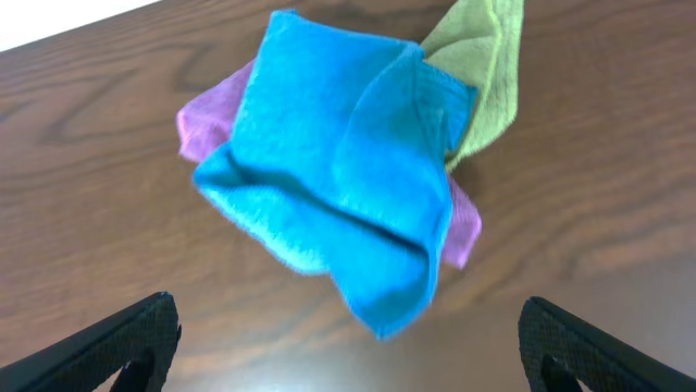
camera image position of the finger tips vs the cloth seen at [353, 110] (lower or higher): lower
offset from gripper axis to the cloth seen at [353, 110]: 0.005m to the right and 0.027m up
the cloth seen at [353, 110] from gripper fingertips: 0.156m
